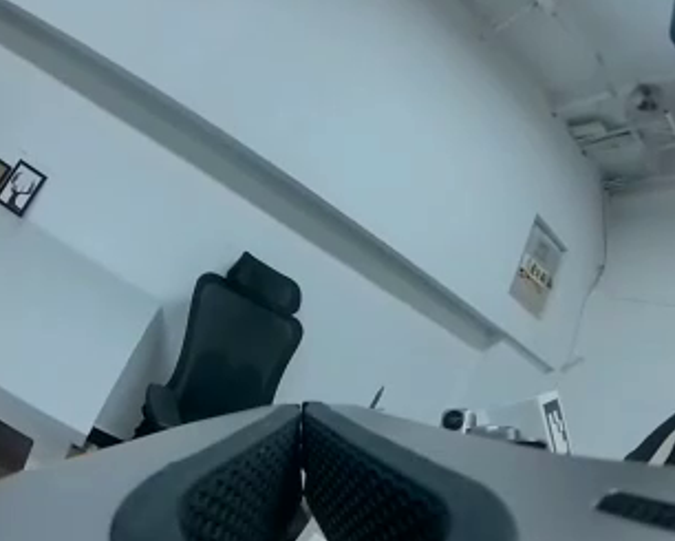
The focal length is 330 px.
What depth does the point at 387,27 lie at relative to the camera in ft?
4.597

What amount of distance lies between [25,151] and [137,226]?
0.579 m

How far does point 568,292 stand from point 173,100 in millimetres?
2504

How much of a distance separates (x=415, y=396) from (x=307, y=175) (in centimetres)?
125.3

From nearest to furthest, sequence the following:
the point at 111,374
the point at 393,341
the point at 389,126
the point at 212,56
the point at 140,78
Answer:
the point at 111,374 → the point at 140,78 → the point at 212,56 → the point at 389,126 → the point at 393,341

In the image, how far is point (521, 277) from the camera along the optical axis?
1.830m

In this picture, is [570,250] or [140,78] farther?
[570,250]

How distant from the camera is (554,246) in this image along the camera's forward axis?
6.459 ft

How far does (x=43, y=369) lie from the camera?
1.257ft

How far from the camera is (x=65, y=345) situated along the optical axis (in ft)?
1.590

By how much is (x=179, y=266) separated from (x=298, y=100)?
0.823 m

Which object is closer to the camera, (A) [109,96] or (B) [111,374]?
(B) [111,374]

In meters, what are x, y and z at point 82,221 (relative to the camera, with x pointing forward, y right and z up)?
(1.062, -0.980, 0.181)

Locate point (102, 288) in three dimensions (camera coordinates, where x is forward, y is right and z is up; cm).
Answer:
(90.0, -73.7, -6.3)

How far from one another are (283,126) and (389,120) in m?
0.502

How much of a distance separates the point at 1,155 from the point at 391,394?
207.7 cm

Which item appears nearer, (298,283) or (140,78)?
(140,78)

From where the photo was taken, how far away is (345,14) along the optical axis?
1.307 meters

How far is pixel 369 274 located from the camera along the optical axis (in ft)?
5.105

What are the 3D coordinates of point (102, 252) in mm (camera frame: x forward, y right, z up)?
(1099, -902, 61)

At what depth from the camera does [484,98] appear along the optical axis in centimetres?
167.1

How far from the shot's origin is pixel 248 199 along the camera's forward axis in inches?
51.69

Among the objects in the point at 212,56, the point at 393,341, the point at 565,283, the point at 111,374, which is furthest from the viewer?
the point at 565,283
